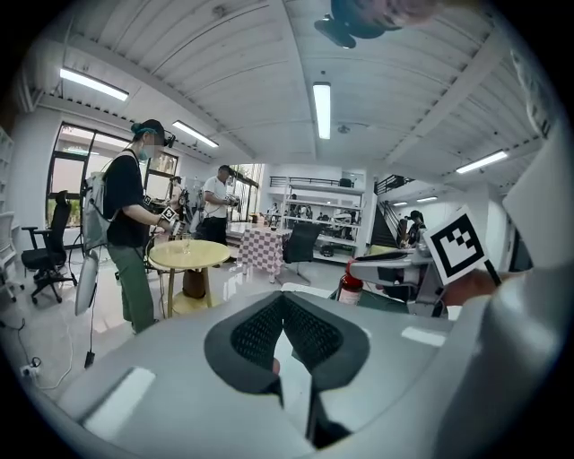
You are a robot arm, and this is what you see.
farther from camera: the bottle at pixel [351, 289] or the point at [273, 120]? The point at [273, 120] is deeper.
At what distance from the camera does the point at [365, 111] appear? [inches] Somewhere near 62.3 in.
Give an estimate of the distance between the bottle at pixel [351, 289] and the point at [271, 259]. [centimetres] approx 181.9 cm
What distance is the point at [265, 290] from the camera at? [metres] It's roughly 1.804 m from the lens.
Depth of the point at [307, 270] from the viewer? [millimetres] It's about 2719 mm away.
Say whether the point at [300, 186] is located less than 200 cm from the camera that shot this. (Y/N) N
